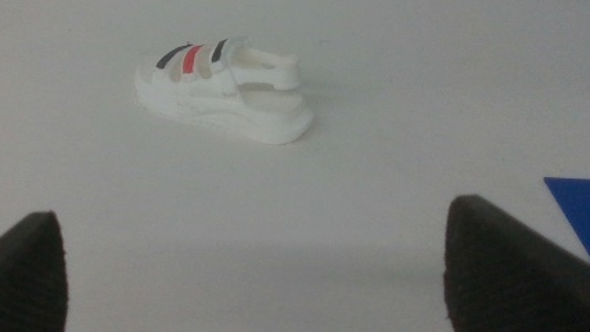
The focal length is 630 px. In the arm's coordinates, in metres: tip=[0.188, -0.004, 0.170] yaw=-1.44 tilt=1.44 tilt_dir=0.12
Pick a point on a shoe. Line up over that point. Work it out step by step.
Shoe: pixel (223, 91)
Spot straight below the gripper: below the image
Offset right in the image ≈ -0.007 m
Offset up in the image ≈ 0.256 m
Image right, in the arm's axes = (cos(yaw), sin(yaw)) = (cos(-1.44), sin(-1.44)) = (0.130, -0.991)
Image up, in the arm's axes = (-sin(yaw), cos(yaw)) = (0.991, 0.130)
Move = offset right × image right + offset up × image up = -0.007 × (0.130, -0.991) + 0.256 × (0.991, 0.130) = (0.253, 0.040) m
Target = tip + move = (0.188, -0.004) + (0.253, 0.040) = (0.441, 0.036) m
Distance to move = √(0.253² + 0.040²) = 0.256 m
Lined up already (within 0.02 m)? 0.256 ≥ 0.02, so no
